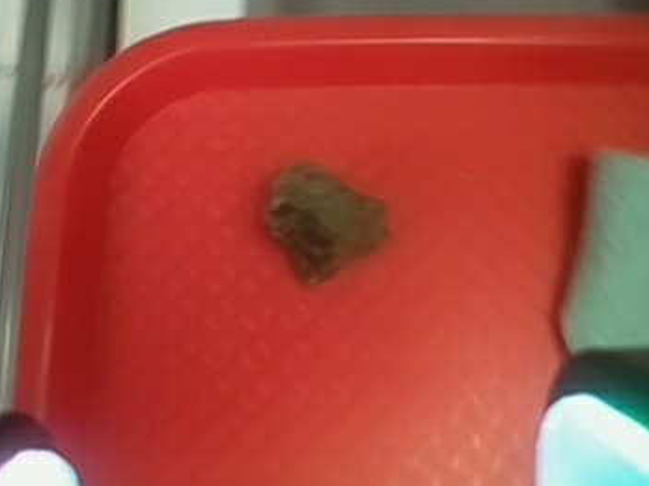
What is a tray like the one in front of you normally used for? Carrying food or other items
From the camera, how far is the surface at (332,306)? Around 19.4 cm.
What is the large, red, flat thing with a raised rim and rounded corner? A plastic tray
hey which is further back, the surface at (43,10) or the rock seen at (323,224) The more distant is the surface at (43,10).
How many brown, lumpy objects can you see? There is one brown, lumpy object.
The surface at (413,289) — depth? Looks like 19.6 cm.
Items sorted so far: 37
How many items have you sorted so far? 37 items
